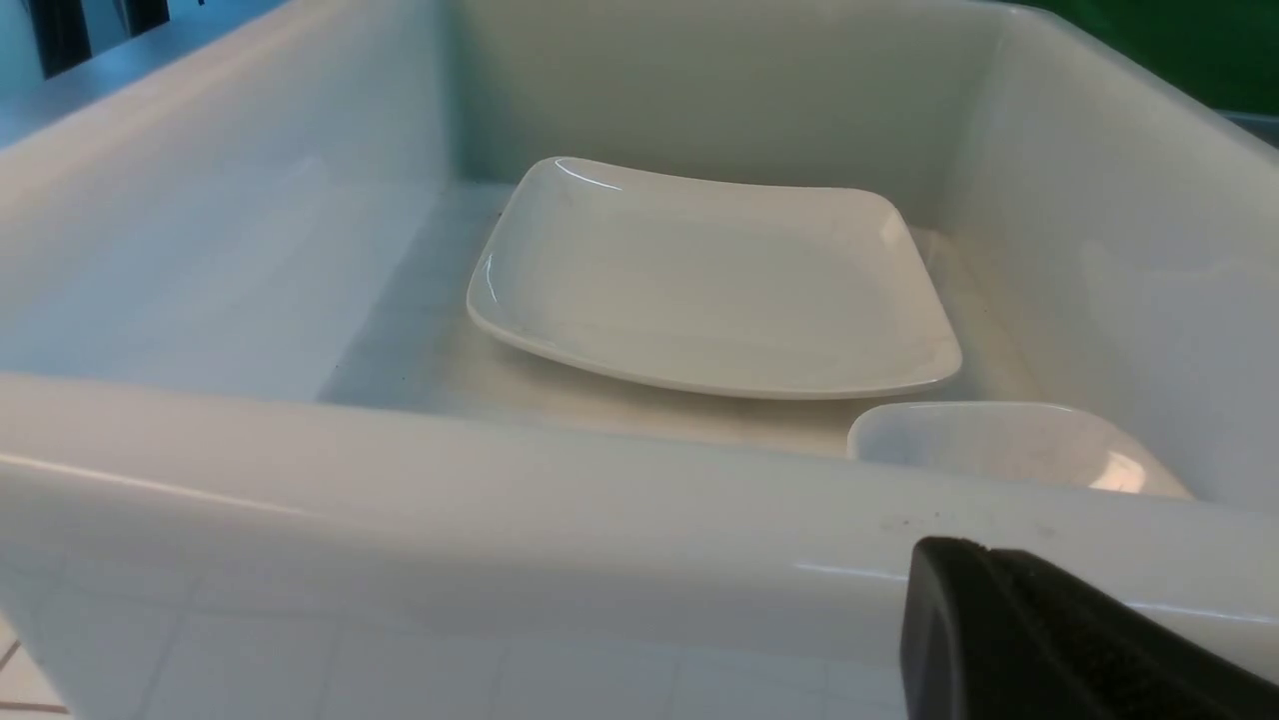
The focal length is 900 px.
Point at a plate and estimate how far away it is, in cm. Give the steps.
Pixel: (721, 288)
Opposite edges: (479, 258), (942, 309)
Span in the image = sqrt((942 - 479)^2 + (309 - 258)^2) = 466 px
Real span: about 22.9 cm
Distance = focal length * real span / span in the image = 900 * 22.9 / 466 = 44.2 cm
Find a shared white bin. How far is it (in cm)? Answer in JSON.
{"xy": [433, 538], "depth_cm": 11.9}
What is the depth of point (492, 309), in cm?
41.3
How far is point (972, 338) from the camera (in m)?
0.461
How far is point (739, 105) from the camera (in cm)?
54.3
